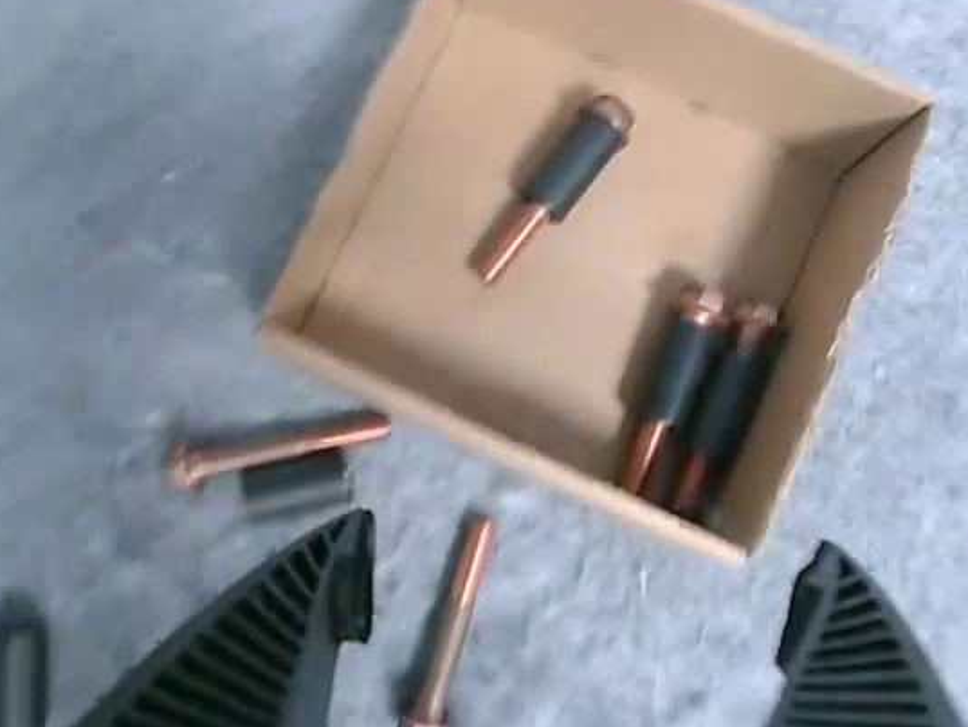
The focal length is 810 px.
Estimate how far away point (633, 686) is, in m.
0.27
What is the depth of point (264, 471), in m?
0.26
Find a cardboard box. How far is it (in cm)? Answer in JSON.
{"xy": [757, 184], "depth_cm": 28.7}
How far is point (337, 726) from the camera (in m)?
0.27
